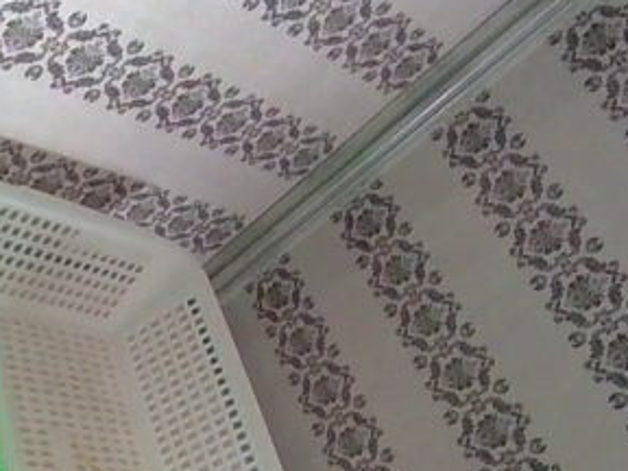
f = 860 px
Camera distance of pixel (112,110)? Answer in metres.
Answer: 0.704 metres
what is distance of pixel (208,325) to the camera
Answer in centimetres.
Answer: 74.9 centimetres
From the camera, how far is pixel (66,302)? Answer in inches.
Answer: 28.9 inches
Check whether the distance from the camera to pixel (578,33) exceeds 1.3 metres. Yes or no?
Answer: no
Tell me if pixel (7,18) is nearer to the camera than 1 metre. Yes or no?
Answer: yes
